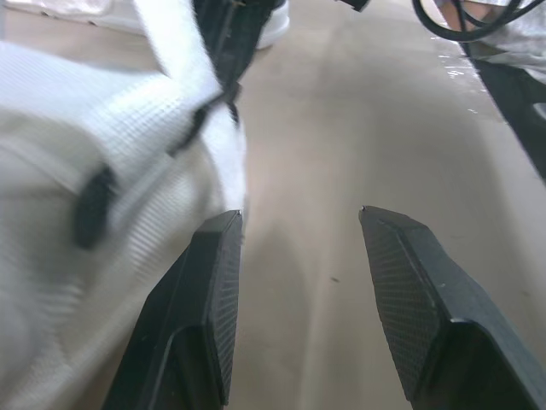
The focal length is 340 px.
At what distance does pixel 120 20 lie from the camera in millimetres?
243

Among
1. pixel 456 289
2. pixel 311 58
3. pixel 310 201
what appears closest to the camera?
pixel 456 289

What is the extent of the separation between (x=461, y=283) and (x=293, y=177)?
4.83 inches

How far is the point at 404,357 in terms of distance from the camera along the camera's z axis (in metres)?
0.070

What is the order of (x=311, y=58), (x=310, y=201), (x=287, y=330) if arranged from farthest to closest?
(x=311, y=58) > (x=310, y=201) > (x=287, y=330)

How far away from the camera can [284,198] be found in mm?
166

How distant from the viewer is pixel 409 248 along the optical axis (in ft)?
0.228

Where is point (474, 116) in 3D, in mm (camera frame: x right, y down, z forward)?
(154, -67, 258)

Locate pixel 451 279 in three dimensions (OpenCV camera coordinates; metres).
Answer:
(0.033, 0.014, 0.063)

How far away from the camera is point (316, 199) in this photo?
0.169m

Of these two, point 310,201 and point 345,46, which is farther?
point 345,46

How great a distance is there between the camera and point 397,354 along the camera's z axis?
0.074 metres

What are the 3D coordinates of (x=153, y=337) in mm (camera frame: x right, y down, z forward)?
(-21, 23, 57)

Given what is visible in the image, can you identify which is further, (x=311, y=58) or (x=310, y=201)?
(x=311, y=58)

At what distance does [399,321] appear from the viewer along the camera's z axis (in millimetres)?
72

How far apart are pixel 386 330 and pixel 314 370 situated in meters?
0.041

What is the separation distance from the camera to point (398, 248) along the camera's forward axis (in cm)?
7.2

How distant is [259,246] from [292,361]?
1.88 inches

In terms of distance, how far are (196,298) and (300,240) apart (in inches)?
3.54

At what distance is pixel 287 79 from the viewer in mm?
260

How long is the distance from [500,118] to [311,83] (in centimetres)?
15.1

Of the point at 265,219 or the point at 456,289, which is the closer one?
the point at 456,289

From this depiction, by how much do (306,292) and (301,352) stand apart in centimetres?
2.3
